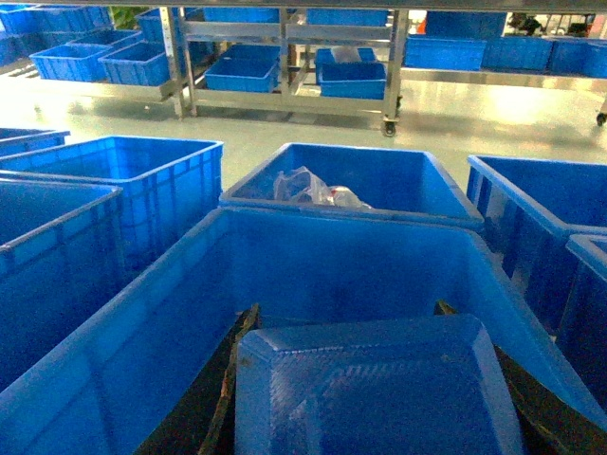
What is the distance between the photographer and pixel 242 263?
1.678ft

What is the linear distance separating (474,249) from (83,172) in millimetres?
868

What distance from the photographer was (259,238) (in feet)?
1.63

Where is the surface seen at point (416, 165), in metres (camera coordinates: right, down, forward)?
(0.242, -0.166, 0.880)

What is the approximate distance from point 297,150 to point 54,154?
52.5cm

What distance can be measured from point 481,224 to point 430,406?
46.0cm

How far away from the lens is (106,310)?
0.27 m

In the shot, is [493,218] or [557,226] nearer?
[557,226]

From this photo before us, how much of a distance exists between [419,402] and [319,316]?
47.1 centimetres

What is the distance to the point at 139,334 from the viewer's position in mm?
305

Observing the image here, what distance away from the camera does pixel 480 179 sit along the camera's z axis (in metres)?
0.78

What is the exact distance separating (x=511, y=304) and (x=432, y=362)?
28.3 cm

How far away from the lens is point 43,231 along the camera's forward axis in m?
0.41

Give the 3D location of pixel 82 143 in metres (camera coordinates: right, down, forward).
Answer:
(-0.533, -0.219, 0.886)

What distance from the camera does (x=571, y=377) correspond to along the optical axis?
23.2 centimetres

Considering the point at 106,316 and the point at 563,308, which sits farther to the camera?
the point at 563,308

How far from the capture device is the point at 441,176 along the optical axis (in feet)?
2.22

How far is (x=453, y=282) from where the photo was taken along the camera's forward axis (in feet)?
1.49

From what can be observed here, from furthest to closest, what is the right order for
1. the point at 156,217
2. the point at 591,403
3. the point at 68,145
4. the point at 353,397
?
the point at 68,145, the point at 156,217, the point at 591,403, the point at 353,397

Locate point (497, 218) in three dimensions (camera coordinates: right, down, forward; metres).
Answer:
(0.337, -0.034, 0.693)

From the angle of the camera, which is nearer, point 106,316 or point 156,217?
point 106,316

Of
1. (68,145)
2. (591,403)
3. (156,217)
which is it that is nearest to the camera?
(591,403)

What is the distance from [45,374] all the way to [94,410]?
57 mm
